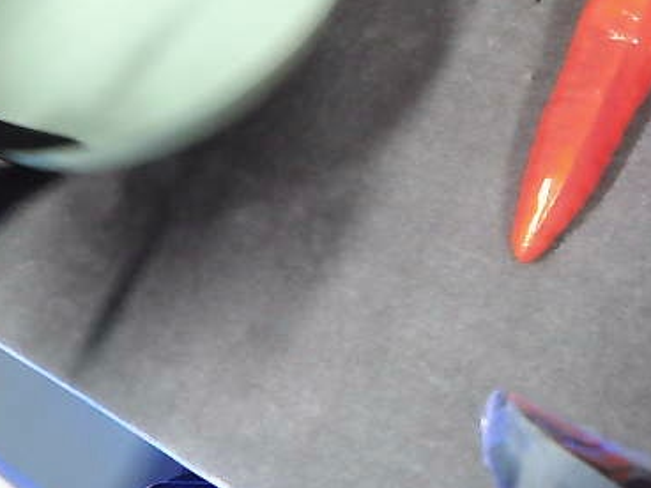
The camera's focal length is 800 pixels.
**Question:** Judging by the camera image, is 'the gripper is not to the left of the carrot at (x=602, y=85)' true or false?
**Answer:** false

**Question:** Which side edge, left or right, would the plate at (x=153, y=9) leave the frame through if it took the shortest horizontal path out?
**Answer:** left

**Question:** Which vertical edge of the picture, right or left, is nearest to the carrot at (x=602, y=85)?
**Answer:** right

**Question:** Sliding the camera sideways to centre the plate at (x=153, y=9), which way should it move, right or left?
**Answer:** left

